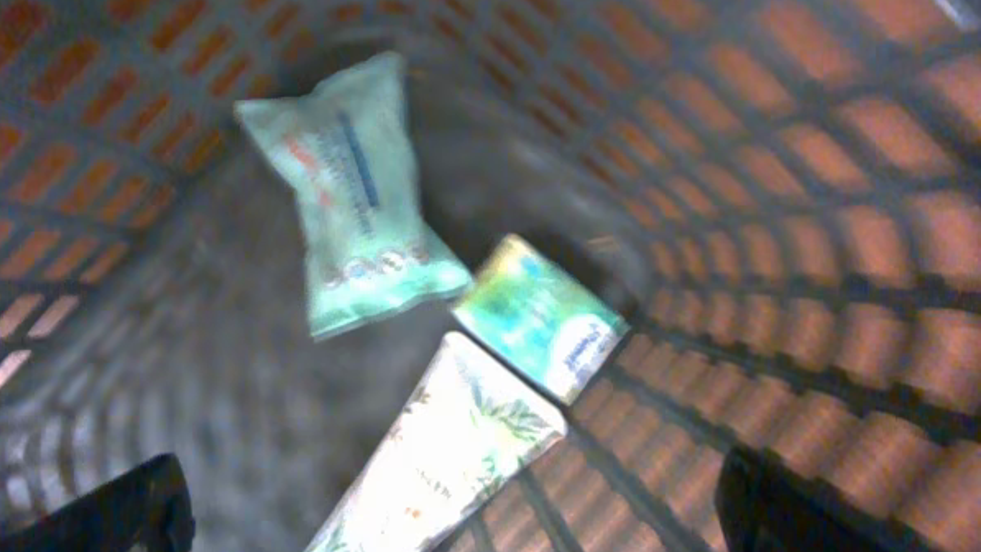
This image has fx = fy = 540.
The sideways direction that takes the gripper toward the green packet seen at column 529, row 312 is right.
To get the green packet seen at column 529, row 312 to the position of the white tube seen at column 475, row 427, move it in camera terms 27 mm left, 58 mm down and 4 mm forward.
